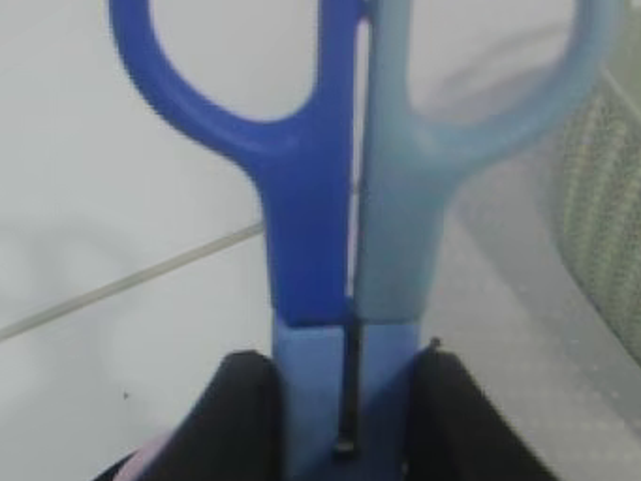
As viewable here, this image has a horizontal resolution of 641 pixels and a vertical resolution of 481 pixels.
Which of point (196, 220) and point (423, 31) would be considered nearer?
point (196, 220)

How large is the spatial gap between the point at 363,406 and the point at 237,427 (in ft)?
0.070

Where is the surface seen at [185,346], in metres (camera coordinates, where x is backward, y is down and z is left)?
(-0.290, 0.033, 0.042)

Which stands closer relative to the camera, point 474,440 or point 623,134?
point 474,440

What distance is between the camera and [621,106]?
241mm

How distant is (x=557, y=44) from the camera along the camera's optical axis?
38.6 cm

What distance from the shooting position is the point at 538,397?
0.950ft

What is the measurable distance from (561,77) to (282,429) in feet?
0.175

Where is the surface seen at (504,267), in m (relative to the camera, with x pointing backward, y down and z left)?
(-0.317, 0.009, -0.063)

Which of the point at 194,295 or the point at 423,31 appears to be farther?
the point at 423,31

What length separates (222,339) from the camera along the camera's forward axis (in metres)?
0.293

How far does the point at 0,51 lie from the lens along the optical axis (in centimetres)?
35.8

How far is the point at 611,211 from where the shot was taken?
10.53 inches

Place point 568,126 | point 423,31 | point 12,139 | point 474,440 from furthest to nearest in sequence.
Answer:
point 423,31, point 12,139, point 568,126, point 474,440

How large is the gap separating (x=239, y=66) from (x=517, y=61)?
0.377 ft

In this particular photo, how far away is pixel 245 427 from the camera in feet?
0.322

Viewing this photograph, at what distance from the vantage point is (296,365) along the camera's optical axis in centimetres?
11.0

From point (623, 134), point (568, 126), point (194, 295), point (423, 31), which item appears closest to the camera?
point (623, 134)

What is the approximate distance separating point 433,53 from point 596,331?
0.446 ft

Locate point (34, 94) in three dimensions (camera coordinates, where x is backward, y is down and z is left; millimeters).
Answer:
(-346, -55, 107)

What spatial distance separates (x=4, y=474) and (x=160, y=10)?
199mm

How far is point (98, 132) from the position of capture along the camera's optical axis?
1.110ft

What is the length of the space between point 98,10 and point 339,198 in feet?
0.996
